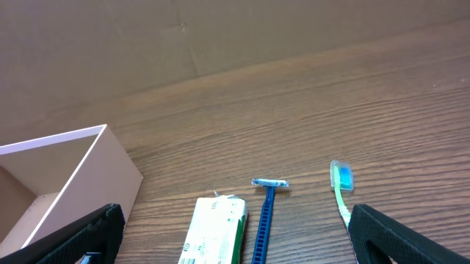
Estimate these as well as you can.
Determine how far the end effector tips are from the blue razor at 272,184.
a: 0.20 m b: 0.09 m
a
